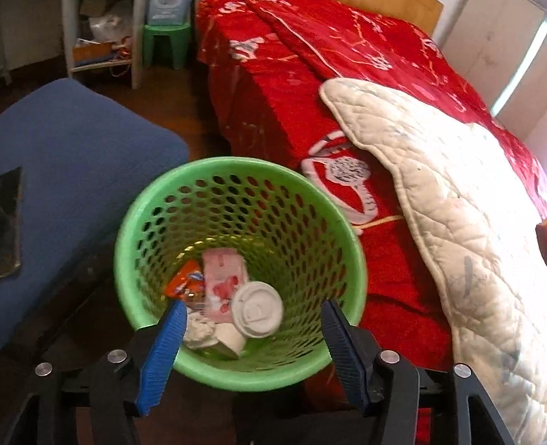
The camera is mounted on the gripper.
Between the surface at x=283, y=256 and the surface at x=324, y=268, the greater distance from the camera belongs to the surface at x=283, y=256.
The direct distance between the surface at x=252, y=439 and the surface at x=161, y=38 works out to 176.4 cm.
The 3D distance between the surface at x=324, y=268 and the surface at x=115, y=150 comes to 33.1 cm.
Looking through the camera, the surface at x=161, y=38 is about 115.7 cm away.
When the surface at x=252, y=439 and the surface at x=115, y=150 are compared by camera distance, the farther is the surface at x=252, y=439.
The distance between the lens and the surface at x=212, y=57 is 85.0 cm.
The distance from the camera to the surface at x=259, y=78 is 53.6 cm.
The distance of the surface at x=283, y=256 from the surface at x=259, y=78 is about 39.2 cm.
